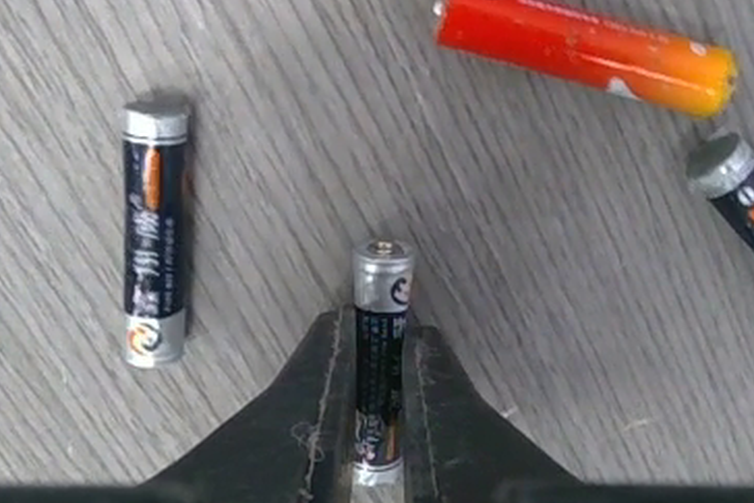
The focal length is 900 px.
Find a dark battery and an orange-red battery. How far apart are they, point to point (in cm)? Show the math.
Dark battery: at (730, 174), depth ≈ 13.1 cm
Orange-red battery: at (510, 27), depth ≈ 12.5 cm
Gap across the image ≈ 3.9 cm
Depth gap = 13.1 − 12.5 = 0.6 cm
Distance = √(gap across the image² + depth gap²) = √(3.9² + 0.6²) = 3.9 cm
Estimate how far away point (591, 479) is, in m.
0.161
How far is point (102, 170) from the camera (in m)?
0.145
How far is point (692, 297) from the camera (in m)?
0.148
